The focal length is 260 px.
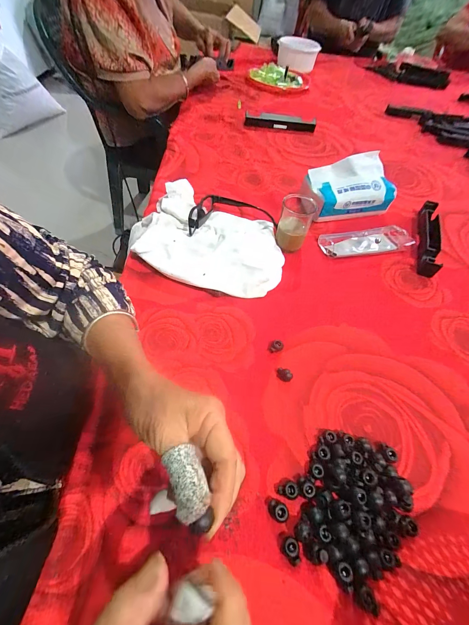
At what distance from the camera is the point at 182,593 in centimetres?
13.1

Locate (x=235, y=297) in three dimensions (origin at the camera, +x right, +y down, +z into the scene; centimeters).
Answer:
(0.2, -2.2, 38.4)

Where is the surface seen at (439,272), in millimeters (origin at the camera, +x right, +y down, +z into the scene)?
(340, -66, 433)

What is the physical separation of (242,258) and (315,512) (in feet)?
1.025

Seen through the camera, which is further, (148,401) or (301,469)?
(301,469)

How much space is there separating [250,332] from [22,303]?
0.249 metres

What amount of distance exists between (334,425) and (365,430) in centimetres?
3.4

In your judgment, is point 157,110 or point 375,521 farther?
point 157,110

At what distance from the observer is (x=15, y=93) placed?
1373mm

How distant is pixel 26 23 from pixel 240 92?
1.724 m

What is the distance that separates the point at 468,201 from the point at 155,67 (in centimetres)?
84.2

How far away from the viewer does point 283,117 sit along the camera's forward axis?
0.702 metres

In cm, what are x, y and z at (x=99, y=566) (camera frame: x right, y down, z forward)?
(-11.0, 20.8, 21.3)

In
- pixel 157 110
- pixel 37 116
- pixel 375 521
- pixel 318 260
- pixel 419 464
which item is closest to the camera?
pixel 375 521

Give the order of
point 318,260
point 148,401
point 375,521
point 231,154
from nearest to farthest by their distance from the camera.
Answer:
point 148,401, point 375,521, point 318,260, point 231,154

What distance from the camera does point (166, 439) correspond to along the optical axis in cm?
18.8

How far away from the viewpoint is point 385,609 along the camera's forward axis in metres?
0.211

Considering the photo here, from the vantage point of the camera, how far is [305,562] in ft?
0.743

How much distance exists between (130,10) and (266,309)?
0.774 metres

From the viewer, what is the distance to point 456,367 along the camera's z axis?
13.41 inches

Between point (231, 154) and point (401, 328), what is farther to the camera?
point (231, 154)

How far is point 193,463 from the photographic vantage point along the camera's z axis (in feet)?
0.588

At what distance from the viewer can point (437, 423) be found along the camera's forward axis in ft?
0.977
